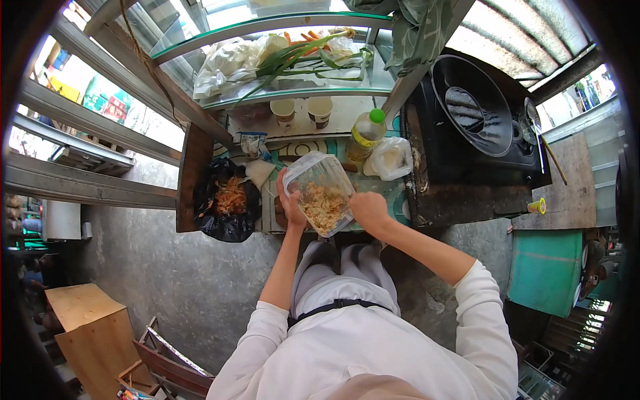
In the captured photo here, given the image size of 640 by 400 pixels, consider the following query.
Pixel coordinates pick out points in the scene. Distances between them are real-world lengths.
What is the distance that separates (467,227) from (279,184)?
6.019 ft

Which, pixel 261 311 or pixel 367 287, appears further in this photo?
pixel 367 287

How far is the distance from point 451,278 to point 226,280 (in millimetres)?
1557

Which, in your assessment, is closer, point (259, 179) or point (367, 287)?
point (367, 287)

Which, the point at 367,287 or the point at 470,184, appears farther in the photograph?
the point at 470,184

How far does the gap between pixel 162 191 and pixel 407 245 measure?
635 millimetres

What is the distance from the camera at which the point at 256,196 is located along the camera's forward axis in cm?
59.0

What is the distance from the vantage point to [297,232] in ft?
1.454

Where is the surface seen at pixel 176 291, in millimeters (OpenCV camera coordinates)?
(-1333, 873, 1404)

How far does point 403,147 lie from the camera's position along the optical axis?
0.567 m

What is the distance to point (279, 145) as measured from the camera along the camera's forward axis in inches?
24.75

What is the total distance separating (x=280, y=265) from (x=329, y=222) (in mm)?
188

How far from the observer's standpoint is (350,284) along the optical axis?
409 millimetres

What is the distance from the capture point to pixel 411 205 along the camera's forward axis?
1.980 ft

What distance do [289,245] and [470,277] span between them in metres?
0.364

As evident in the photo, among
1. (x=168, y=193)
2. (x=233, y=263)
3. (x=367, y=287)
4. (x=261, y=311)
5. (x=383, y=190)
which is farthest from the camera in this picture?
(x=233, y=263)

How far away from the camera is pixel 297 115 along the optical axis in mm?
607

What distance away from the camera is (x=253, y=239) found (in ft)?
4.668

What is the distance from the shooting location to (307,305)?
0.395 m

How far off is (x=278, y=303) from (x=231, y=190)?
34.7 centimetres

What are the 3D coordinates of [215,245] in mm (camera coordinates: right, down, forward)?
(-808, 373, 1394)

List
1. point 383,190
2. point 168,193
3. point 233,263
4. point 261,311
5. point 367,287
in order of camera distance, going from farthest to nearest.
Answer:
point 233,263 > point 383,190 > point 168,193 > point 367,287 > point 261,311

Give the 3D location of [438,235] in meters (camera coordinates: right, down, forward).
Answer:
(0.911, 0.299, 1.379)
